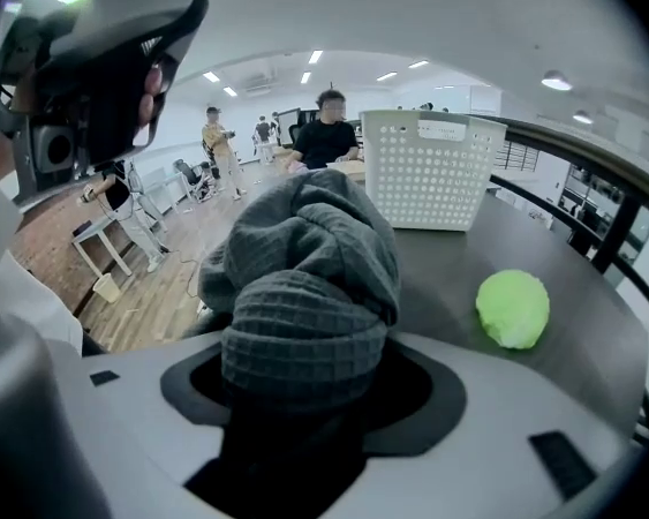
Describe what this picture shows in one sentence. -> A gripper camera looks at a bunched-up dark grey cloth in front of it, with a white perforated basket and a round yellow-green object on a dark table, and several people in a bright room behind.
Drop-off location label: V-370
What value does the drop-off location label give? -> V-370
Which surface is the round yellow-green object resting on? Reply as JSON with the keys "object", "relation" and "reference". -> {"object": "round yellow-green object", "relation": "on", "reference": "dark table"}
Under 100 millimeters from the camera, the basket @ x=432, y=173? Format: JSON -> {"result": false}
